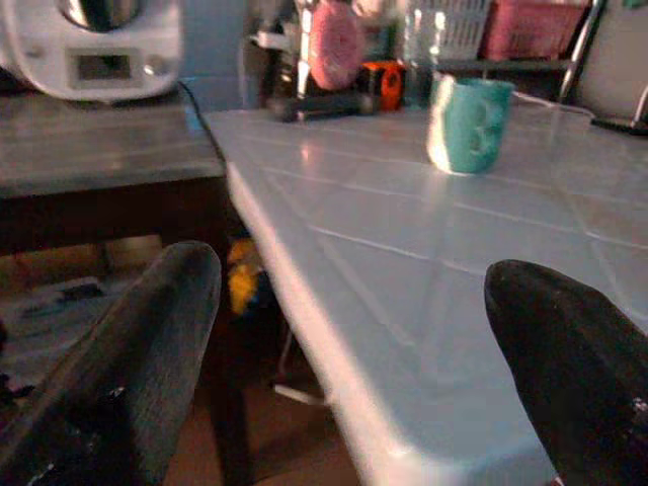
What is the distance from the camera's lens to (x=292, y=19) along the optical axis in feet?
2.75

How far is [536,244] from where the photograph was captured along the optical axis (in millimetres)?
318

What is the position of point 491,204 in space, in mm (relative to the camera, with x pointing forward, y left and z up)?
(387, -155, 37)

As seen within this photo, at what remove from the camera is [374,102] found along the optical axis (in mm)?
713

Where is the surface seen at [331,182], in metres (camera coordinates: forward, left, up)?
(0.426, -0.005, 0.063)

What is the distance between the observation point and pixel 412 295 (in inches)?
10.04

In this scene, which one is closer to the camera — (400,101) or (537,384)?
(537,384)

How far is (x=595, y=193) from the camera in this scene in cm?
42.1

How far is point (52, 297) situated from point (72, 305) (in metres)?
0.05

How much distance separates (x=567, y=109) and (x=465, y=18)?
0.28m

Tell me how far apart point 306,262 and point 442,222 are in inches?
5.11

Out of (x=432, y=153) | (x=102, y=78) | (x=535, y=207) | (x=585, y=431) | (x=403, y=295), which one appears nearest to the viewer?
(x=585, y=431)

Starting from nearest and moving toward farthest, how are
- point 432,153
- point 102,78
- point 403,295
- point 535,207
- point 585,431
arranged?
point 585,431 → point 403,295 → point 535,207 → point 432,153 → point 102,78

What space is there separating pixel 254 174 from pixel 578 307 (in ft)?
1.34

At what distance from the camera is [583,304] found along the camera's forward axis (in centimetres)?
7.3

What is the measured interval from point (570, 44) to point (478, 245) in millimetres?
998

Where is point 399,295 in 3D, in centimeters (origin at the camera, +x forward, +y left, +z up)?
(25.5, -4.5, -3.2)

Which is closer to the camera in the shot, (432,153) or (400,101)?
(432,153)

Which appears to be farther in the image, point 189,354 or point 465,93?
point 465,93

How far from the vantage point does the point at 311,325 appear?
250mm

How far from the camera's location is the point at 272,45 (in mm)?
829

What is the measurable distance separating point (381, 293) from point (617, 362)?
0.20 metres

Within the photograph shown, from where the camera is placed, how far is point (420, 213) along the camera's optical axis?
1.194 ft
